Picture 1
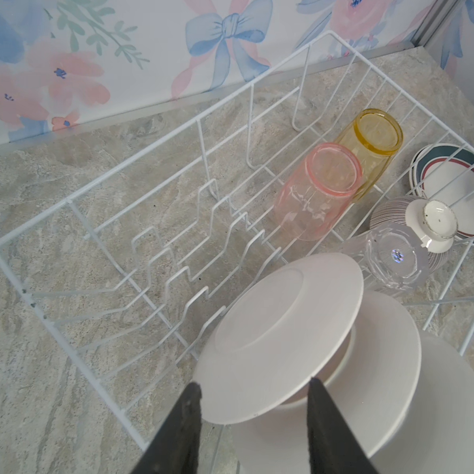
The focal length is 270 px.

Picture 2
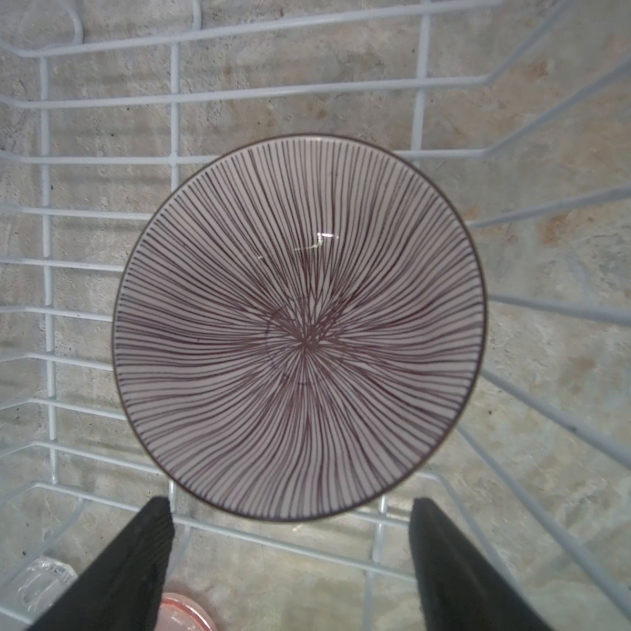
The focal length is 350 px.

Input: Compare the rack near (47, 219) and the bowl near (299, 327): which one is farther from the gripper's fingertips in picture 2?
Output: rack
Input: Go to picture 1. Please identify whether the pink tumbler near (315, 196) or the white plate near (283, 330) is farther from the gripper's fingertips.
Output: pink tumbler
